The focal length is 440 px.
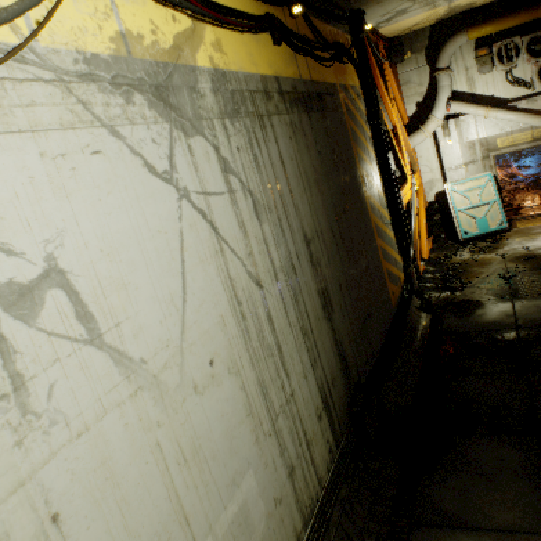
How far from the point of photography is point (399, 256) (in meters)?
9.81

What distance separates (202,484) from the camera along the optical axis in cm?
333

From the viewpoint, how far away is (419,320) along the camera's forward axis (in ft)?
32.1

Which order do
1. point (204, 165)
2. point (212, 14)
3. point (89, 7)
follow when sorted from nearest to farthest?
point (89, 7)
point (204, 165)
point (212, 14)

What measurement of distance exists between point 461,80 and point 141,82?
528 inches

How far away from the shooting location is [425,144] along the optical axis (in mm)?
14648

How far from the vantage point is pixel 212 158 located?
3.93 meters

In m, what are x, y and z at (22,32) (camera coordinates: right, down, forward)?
(-1.37, -1.34, 2.49)

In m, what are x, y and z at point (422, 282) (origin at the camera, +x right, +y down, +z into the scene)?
(4.04, 0.29, 11.40)

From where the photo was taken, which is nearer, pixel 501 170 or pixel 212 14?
pixel 212 14

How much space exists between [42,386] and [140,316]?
2.39 feet

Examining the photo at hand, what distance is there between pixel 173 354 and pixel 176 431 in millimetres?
492

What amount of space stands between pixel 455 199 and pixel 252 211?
11606 mm

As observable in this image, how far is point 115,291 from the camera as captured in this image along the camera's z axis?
2857mm

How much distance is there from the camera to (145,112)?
129 inches

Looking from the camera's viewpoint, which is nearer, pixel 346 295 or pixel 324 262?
pixel 324 262

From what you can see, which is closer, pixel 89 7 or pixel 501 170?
pixel 89 7

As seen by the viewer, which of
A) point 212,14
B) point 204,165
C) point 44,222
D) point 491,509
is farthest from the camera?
point 491,509

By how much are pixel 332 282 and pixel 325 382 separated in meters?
1.34

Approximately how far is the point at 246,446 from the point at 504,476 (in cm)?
357

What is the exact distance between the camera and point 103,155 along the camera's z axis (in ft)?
9.46

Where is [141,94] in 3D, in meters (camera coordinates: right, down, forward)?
(-0.93, -1.31, 3.25)

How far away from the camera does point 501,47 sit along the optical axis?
12275 mm
